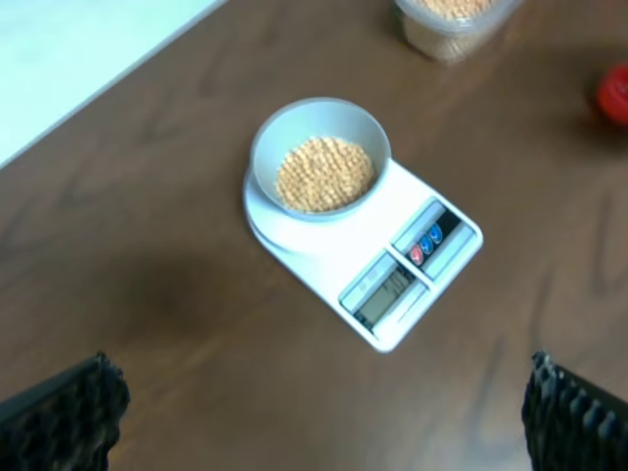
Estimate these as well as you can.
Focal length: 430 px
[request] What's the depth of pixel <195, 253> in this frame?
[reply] Approx. 440 millimeters
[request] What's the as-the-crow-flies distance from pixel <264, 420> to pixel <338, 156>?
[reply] Approx. 251 millimeters
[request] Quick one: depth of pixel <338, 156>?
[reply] Approx. 414 millimeters
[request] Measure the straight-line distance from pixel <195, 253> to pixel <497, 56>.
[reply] Approx. 425 millimeters
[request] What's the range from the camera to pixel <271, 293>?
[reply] Approx. 415 millimeters
